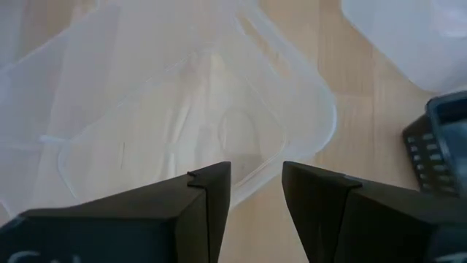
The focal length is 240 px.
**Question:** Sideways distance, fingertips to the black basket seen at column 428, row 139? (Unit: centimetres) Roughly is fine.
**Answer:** right 12

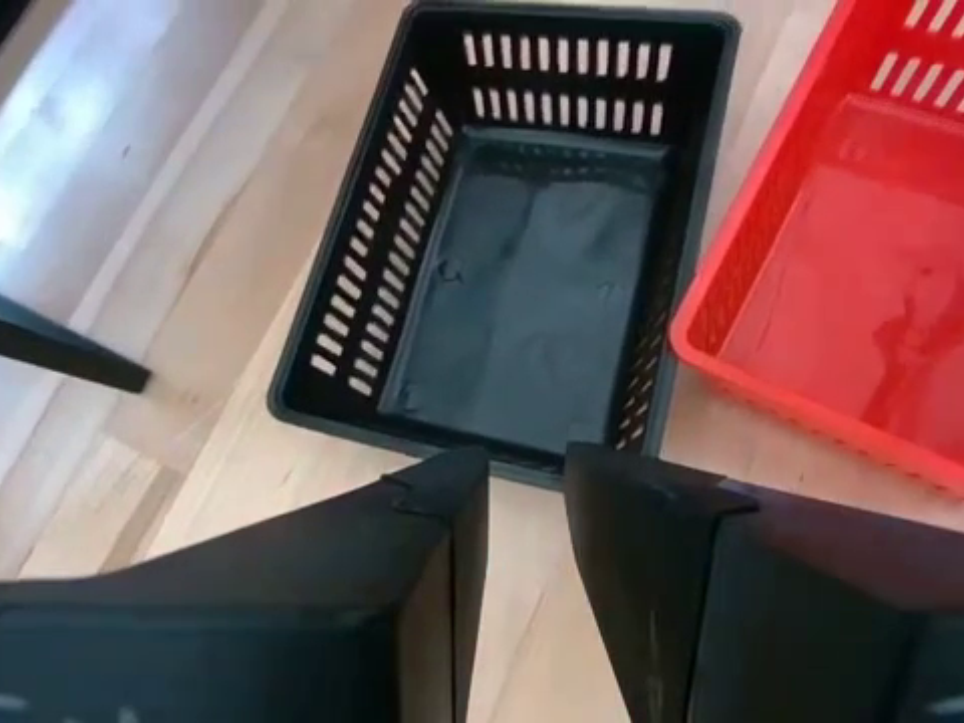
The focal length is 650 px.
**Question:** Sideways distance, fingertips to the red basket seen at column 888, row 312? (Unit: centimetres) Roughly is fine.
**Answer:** right 13

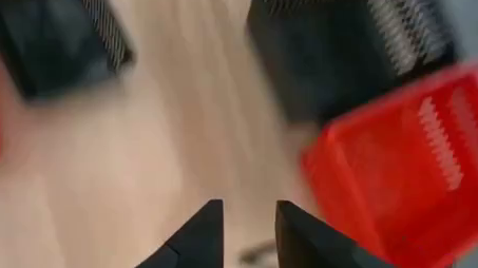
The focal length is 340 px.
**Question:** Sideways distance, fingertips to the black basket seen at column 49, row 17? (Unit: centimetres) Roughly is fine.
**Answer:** left 19

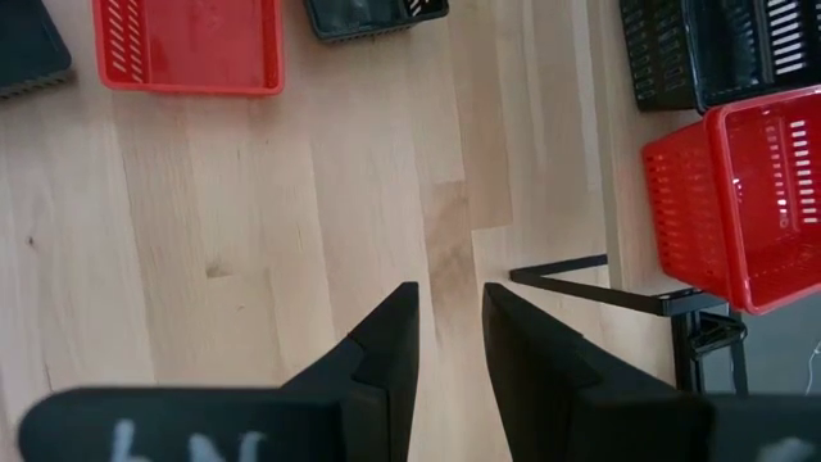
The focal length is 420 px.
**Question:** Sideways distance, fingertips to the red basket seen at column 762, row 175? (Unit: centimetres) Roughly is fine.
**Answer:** right 25

